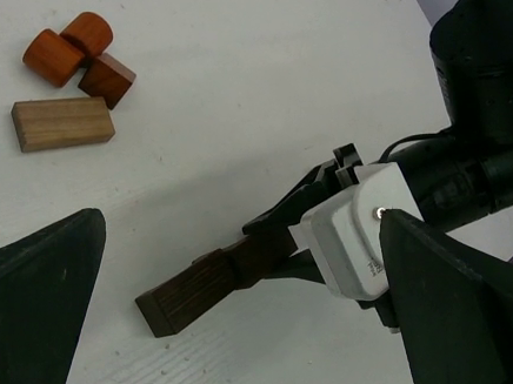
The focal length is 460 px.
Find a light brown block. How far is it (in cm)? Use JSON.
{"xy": [50, 123], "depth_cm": 29.7}
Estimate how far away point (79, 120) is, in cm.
31.2
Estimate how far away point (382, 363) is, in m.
0.409
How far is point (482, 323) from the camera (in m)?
0.081
